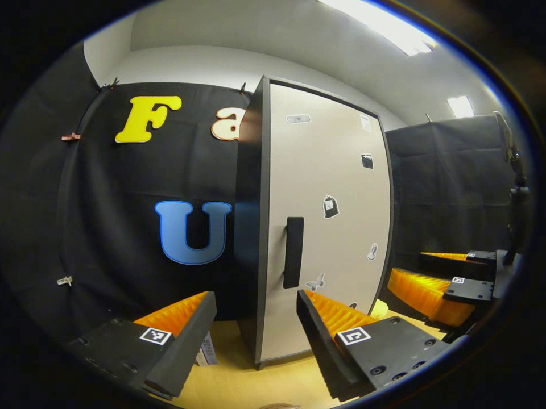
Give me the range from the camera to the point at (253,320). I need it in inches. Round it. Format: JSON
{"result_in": 13}

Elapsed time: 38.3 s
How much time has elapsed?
The elapsed time is 38.3 seconds.

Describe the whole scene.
A tall, pale cabinet with dark edges and a black handle stands on a wood-coloured floor, with stickers on its front. Black cloth hangs around it, with large colourful letters on the left side, and lights shine from the ceiling. Orange and black gripper fingers with printed square markers reach in from the bottom, and a similar orange and black device is on the right.

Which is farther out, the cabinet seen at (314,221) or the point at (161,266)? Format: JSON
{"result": "point at (161,266)"}

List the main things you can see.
Cabinet, large letters, black curtains, orange-and-black grippers, ceiling lights

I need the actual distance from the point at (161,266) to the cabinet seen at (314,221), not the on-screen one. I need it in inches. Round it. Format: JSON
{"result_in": 25}

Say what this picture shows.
A wide-angle view shows a pale cabinet with a black handle, with gripper fingers in front of it and black cloth behind.

